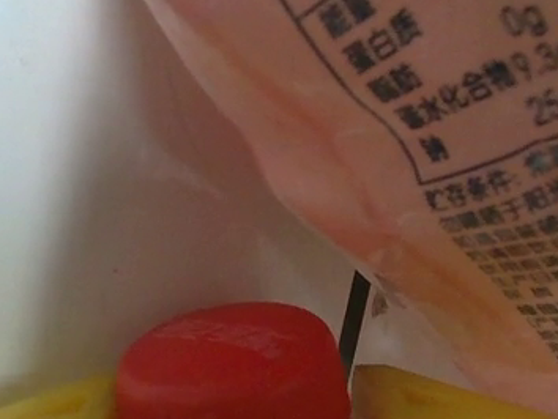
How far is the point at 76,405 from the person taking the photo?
3.09 inches

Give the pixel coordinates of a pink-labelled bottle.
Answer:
[432, 22]

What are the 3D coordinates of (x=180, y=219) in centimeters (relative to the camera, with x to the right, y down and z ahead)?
(-1.5, 0.2, 9.4)

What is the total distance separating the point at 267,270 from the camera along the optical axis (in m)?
0.103

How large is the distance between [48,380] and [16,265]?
19mm

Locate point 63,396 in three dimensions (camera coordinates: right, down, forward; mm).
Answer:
(-28, 24, 80)

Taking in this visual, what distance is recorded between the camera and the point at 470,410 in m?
0.077

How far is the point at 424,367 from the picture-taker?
0.407 feet

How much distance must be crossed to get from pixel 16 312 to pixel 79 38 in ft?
0.130

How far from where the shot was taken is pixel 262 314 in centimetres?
8.7

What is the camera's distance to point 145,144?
89mm

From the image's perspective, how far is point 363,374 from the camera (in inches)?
3.47

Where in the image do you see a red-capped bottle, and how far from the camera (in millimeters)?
[227,391], 73 millimeters

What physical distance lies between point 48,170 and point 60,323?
23 mm

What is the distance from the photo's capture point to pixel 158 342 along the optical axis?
8.3 cm

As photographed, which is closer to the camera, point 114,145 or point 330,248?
point 114,145
